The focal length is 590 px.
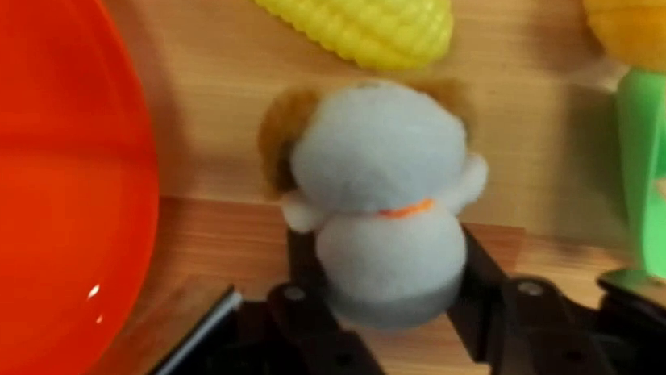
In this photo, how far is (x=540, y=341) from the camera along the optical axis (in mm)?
102

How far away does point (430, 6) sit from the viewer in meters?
0.16

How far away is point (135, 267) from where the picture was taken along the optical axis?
0.19 m

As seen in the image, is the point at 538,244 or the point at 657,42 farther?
the point at 538,244

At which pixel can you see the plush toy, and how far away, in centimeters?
[382, 152], 13.0 centimeters

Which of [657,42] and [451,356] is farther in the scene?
[451,356]

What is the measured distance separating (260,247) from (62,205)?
66mm

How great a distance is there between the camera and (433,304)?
0.460ft

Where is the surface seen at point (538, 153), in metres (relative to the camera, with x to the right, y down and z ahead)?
(0.063, -0.010, 0.189)

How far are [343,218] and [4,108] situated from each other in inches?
4.50

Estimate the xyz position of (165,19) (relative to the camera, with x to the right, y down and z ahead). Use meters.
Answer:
(-0.049, -0.049, 0.172)

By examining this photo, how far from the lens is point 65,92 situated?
0.574ft

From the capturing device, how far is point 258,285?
199 mm

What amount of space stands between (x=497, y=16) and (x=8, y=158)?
0.508 feet

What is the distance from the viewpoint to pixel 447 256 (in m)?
0.14

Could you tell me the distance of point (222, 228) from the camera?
194mm

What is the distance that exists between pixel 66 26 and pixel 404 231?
11.5 centimetres

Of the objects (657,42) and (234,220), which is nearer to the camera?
(657,42)
